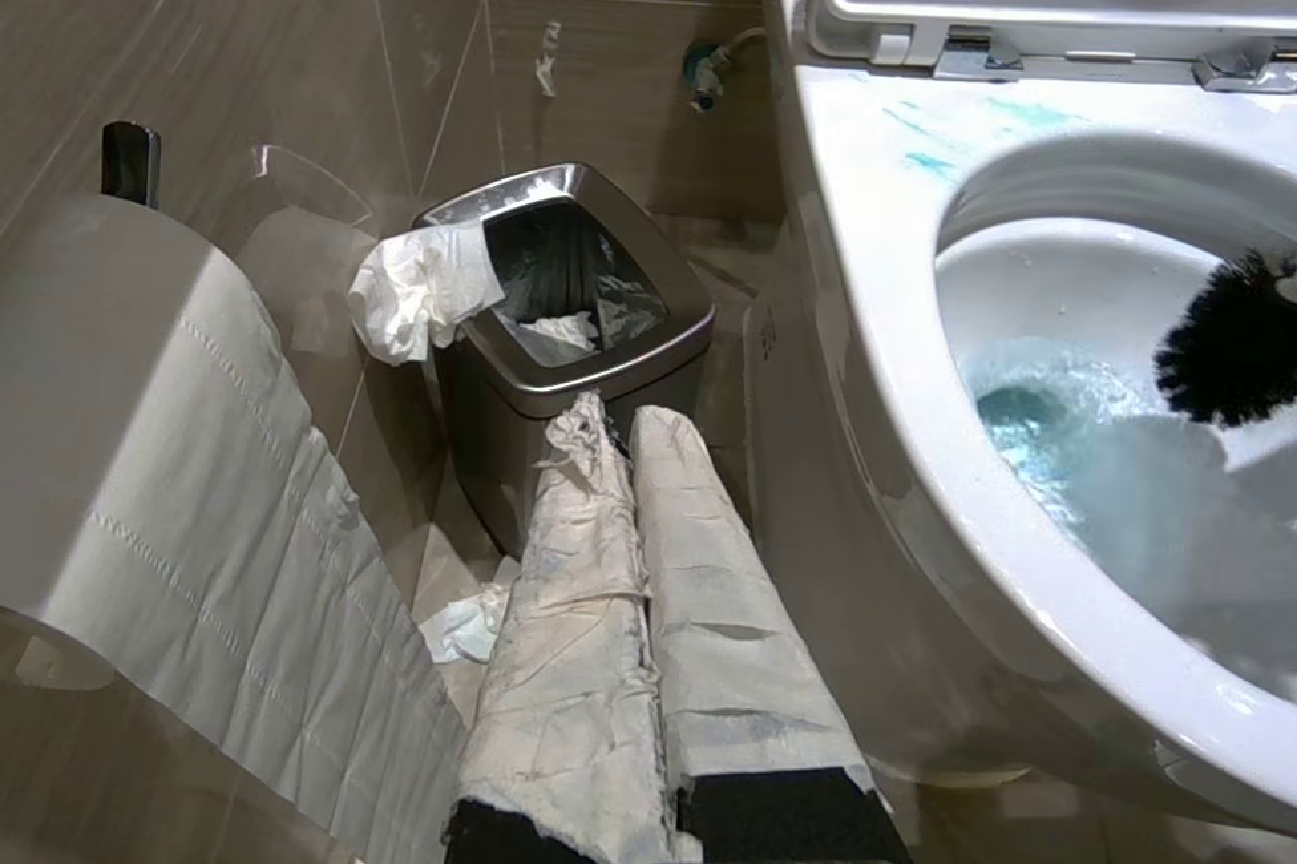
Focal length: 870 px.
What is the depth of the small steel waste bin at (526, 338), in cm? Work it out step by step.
Real span ≈ 21.6 cm
Endpoints: (442, 408), (657, 230)
Span in pixels = sqrt((657 - 442)^2 + (408 - 230)^2) = 279 px
Depth = focal length * real span / span in pixels = 870 * 21.6 / 279 = 67.4 cm
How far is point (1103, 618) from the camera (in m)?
0.357
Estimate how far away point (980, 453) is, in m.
0.407
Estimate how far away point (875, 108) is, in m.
0.551
